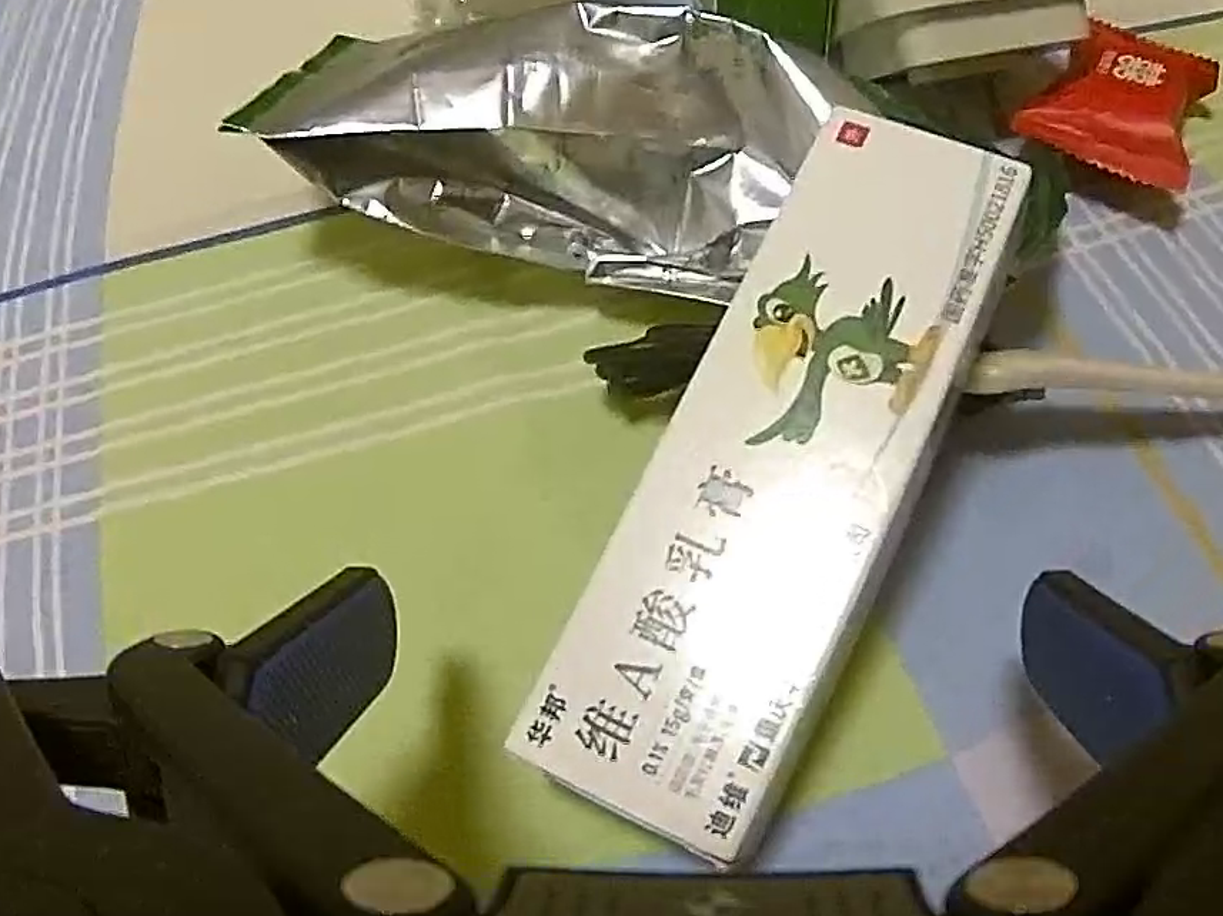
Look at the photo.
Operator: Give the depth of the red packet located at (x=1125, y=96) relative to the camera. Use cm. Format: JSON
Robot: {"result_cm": 25.3}
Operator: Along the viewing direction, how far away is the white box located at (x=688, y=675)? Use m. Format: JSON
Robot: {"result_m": 0.149}
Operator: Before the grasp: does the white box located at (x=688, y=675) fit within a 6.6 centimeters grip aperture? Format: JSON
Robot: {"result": true}
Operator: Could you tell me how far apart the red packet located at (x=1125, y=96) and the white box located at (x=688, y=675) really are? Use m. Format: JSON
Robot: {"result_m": 0.186}
